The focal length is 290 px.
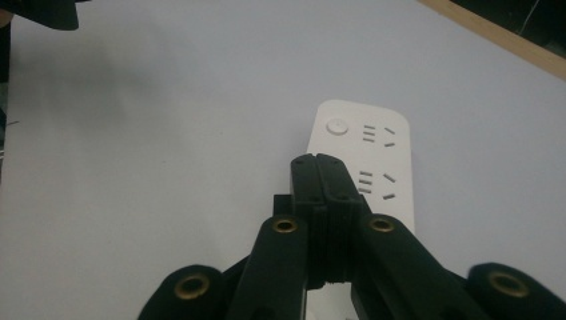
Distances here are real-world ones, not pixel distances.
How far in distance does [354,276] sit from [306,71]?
0.858 ft

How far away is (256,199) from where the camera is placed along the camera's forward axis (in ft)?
0.664

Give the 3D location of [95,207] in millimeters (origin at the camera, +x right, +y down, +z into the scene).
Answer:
(-124, 32, 190)

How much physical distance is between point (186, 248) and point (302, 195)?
0.124 meters

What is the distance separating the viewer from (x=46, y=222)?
0.598 ft

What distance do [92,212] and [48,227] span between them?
0.082 ft

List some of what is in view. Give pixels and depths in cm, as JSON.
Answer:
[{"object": "strip", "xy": [363, 142], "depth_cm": 19.7}]

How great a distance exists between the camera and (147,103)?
259 mm

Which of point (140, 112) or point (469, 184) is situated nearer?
point (469, 184)

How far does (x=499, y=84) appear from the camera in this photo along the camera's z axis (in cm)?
30.9

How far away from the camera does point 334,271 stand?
0.078 meters

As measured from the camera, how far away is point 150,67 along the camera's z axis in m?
0.294

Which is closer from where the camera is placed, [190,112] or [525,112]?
[190,112]

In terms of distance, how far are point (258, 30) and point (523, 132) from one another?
0.299 meters

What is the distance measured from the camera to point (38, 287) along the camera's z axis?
0.517ft

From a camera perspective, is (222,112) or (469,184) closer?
(469,184)

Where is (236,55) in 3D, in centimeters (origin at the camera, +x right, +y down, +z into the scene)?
(-5.0, -11.5, 31.8)

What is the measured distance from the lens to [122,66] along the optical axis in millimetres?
293
